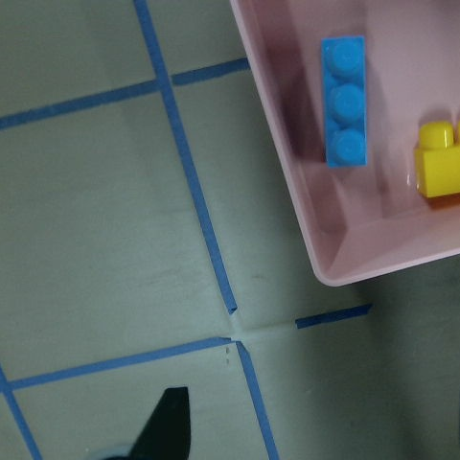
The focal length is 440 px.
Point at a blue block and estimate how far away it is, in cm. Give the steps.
Pixel: (344, 103)
Edge pixels: (342, 38), (347, 166)
Size in pixels = sqrt((347 - 342)**2 + (166 - 38)**2) = 128 px
Physical size ~ 8.8 cm
Depth = focal length * physical size / size in pixels = 440 * 8.8 / 128 = 30.3 cm
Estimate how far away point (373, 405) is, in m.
0.446
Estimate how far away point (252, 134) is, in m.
0.378
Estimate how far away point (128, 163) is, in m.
0.384
